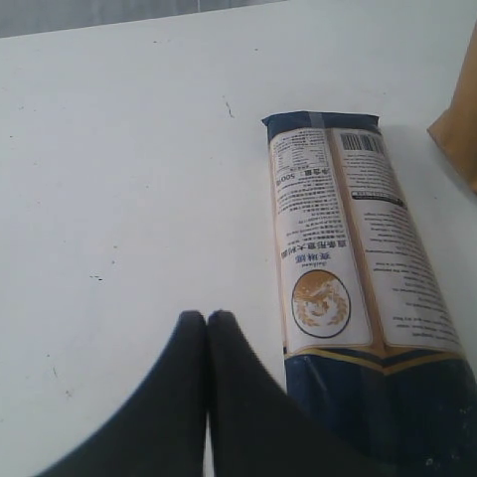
Question: How far is it, along the gripper's heading, from the fingertips to the packet near (350, 258) in centimeters? Tell me briefly.
Answer: Around 15.6 cm forward.

Question: How far apart sideways are the gripper tips and the packet near (350, 258), and in what direction in centimeters? Tell me briefly.
Answer: I'd say 8.5 cm right.

